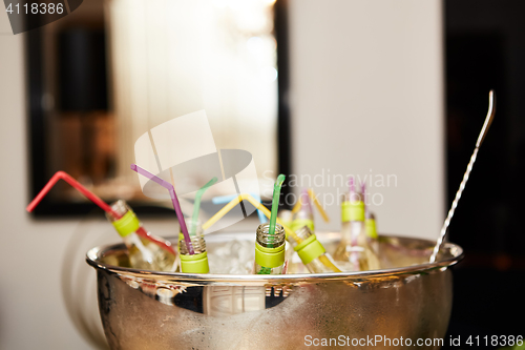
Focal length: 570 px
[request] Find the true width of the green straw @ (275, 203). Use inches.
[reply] 0.2 in
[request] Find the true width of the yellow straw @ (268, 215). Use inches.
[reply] 0.2 in
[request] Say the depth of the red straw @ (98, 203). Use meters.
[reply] 0.610 m
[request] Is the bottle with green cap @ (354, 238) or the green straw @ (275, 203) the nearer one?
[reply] the green straw
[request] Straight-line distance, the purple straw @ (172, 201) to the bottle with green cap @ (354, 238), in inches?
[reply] 9.4 in
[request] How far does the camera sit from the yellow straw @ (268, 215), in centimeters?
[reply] 58.2 cm
